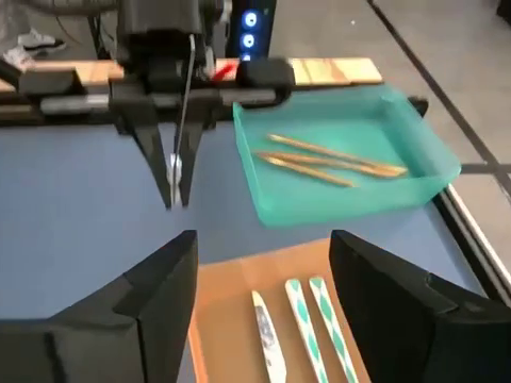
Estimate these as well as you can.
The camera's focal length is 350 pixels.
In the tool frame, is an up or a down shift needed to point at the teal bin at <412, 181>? down
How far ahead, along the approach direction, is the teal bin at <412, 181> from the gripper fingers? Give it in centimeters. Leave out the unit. 28.9
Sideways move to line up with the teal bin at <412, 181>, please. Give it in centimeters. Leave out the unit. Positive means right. +19.3
